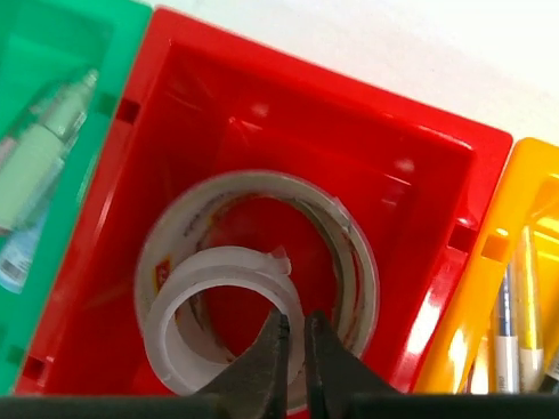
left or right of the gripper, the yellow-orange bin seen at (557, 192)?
right
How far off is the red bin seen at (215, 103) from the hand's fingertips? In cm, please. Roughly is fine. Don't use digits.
ten centimetres
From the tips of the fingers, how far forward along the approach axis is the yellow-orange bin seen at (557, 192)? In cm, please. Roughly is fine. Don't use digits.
two centimetres
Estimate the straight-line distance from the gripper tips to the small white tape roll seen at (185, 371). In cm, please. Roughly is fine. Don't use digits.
four centimetres
